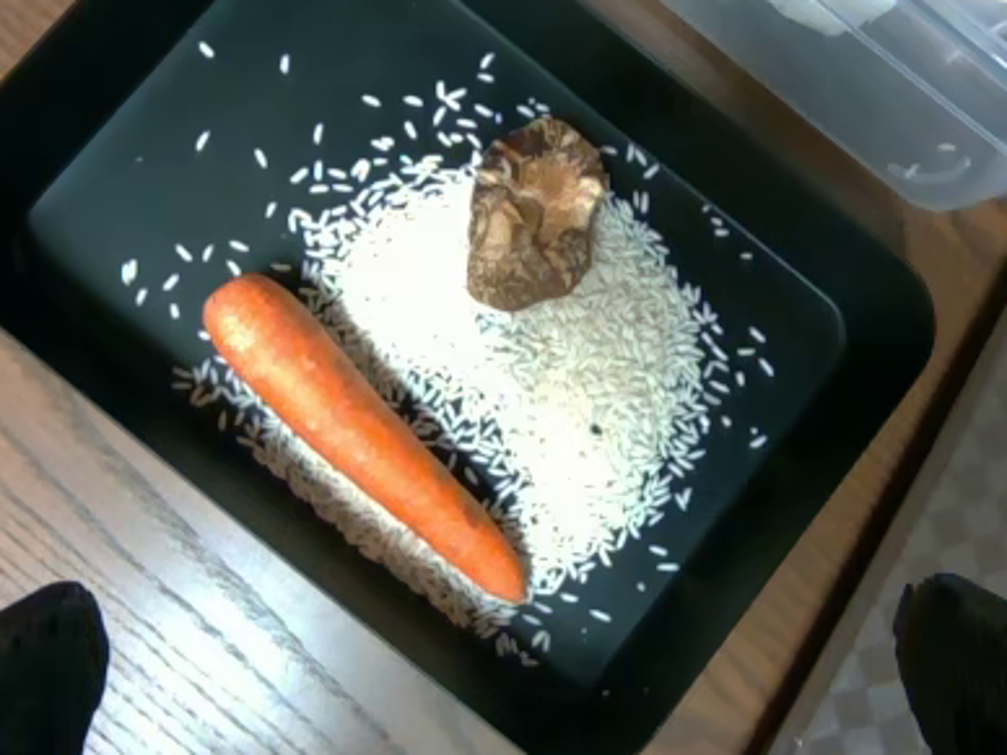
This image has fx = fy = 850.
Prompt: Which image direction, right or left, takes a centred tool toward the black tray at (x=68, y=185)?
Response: left

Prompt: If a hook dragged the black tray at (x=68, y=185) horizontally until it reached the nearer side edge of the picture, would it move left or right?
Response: left

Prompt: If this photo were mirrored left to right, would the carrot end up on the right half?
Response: yes

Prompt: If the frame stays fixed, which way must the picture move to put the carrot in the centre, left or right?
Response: right

